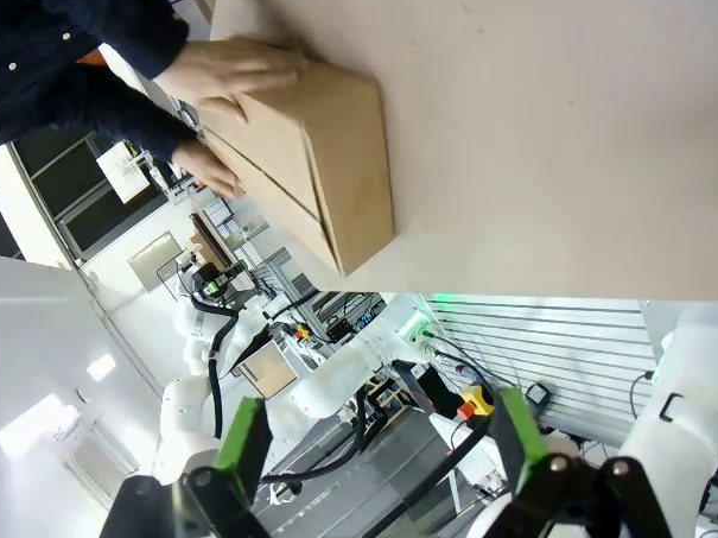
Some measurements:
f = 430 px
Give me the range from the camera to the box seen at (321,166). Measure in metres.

Approx. 0.446 metres

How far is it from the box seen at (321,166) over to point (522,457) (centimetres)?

Approx. 38.7 centimetres

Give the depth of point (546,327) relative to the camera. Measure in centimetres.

Approx. 69.6 centimetres

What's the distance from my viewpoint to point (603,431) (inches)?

Approx. 28.2 inches

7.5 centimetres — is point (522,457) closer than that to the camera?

No

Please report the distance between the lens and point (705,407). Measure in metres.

Approx. 0.307 metres

